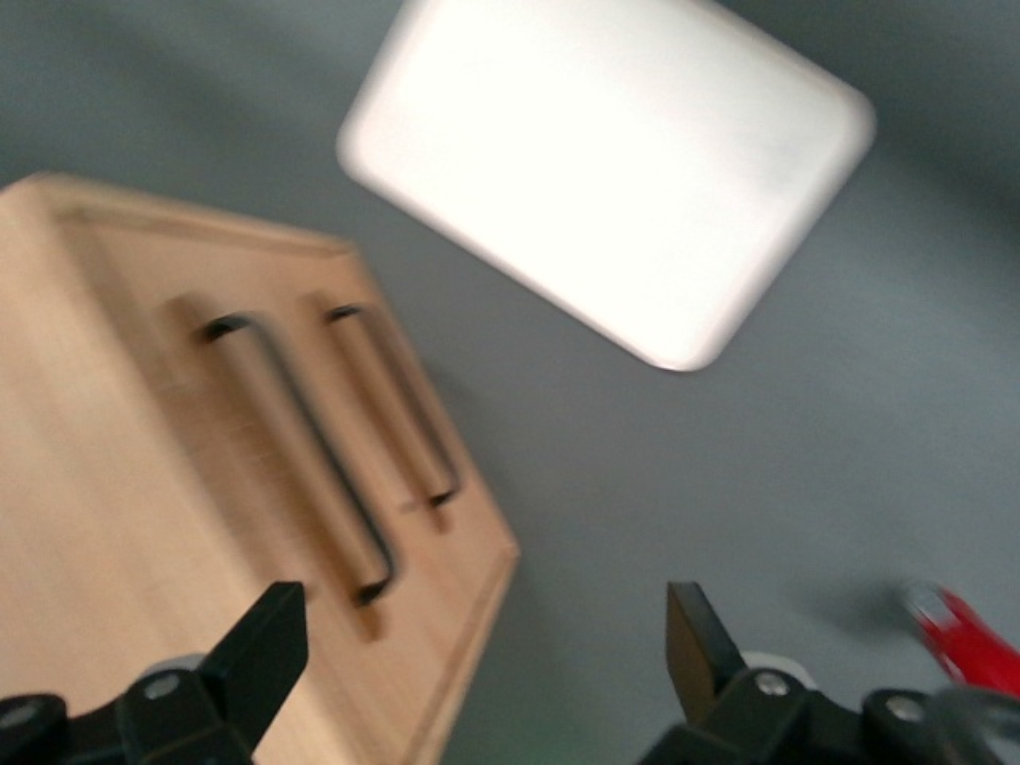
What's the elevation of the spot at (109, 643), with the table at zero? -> 350mm
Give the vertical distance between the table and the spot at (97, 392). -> 351mm
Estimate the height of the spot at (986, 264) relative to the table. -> 0mm
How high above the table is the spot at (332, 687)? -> 336mm
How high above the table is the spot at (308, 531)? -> 296mm
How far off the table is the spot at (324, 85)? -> 0mm
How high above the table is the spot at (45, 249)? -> 350mm
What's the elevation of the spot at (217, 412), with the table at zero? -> 311mm
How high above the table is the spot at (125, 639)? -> 350mm
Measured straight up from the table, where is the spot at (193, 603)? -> 350mm
